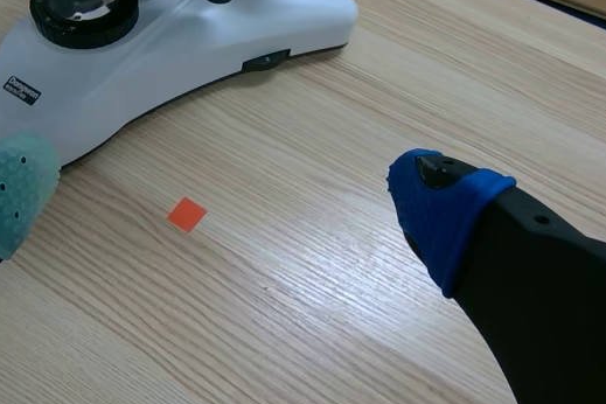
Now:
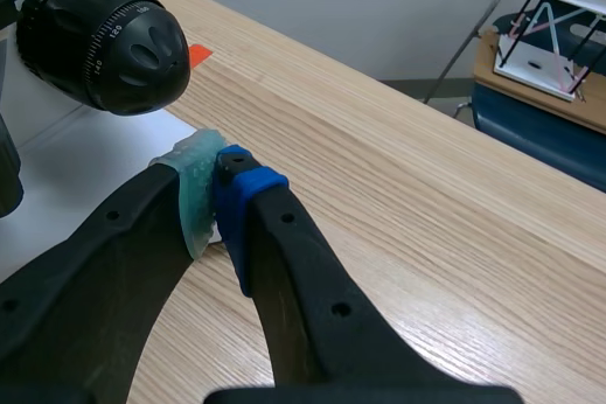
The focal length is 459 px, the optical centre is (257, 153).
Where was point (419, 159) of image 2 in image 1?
[450, 2]
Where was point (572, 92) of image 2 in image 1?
out of view
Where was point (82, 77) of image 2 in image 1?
out of view
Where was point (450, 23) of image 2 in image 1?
out of view
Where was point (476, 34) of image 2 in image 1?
out of view
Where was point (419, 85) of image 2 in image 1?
out of view
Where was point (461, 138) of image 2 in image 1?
out of view
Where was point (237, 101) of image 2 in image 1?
out of view
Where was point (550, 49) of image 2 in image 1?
out of view
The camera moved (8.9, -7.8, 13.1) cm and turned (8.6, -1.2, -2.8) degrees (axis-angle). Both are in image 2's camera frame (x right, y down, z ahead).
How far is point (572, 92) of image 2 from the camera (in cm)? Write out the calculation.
Same point in image 1: out of view, so can't triangulate
Depth by eye: about 87.8 cm
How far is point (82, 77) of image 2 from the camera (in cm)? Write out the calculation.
Same point in image 1: out of view, so can't triangulate
Depth by eye: about 17.6 cm
